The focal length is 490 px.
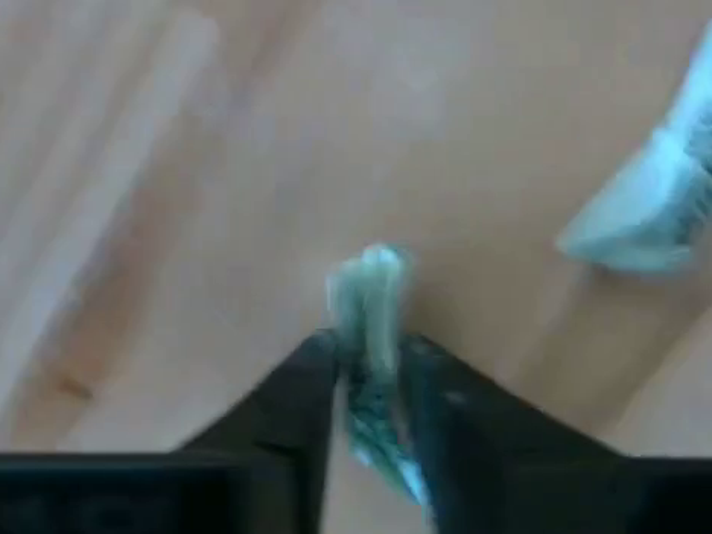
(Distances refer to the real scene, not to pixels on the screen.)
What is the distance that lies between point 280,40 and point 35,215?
0.059m

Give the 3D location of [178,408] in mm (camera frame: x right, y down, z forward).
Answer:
(-38, 30, 103)

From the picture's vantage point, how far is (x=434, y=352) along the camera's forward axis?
9.6cm

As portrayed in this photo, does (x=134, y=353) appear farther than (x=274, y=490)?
Yes

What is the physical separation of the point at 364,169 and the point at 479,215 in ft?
0.082

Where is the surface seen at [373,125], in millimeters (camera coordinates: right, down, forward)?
(3, -28, 98)

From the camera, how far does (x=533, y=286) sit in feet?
0.331

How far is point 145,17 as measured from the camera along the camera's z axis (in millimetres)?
91

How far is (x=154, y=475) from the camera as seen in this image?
0.034 metres

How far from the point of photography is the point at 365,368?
0.316 feet

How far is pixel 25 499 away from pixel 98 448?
0.078 meters

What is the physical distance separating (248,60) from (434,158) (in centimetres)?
4.1

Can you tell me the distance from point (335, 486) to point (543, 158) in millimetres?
80

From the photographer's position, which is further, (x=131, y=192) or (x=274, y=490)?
(x=131, y=192)

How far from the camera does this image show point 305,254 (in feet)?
0.317

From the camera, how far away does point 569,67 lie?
0.100 m

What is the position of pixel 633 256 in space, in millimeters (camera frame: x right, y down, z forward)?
(54, -2, 99)

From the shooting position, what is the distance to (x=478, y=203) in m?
0.101

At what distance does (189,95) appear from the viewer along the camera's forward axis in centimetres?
9.3

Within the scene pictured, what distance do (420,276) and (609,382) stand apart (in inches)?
1.85

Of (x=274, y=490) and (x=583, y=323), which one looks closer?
(x=274, y=490)
